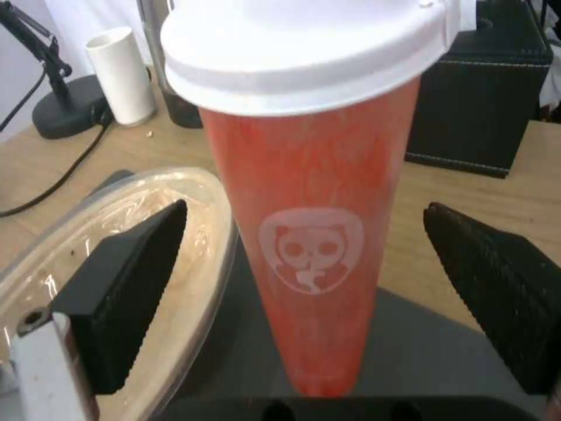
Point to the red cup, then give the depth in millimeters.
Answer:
(310, 234), 98 millimeters

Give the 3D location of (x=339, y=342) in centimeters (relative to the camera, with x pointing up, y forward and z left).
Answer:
(-5.1, 14.3, -3.0)

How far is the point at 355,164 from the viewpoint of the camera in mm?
85

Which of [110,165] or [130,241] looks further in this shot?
[110,165]

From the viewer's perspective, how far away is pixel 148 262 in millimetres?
95

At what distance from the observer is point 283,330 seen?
147mm

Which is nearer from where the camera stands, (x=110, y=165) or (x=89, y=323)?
(x=89, y=323)

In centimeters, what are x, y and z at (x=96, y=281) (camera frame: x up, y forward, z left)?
(-1.6, 8.0, 5.2)

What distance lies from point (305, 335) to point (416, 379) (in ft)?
0.327

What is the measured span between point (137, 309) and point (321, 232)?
6.2 centimetres

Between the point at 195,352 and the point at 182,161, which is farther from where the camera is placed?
the point at 182,161

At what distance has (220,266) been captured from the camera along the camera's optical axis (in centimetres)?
17.9

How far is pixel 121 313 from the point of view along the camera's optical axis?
0.264 feet

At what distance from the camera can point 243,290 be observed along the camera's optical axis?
9.69 inches

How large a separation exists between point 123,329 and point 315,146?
68 mm

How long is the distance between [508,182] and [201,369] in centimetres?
31.9

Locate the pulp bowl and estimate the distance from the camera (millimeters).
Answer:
(196, 251), 208 millimeters

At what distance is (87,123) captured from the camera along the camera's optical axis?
47.2cm

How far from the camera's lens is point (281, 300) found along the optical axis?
0.128 meters
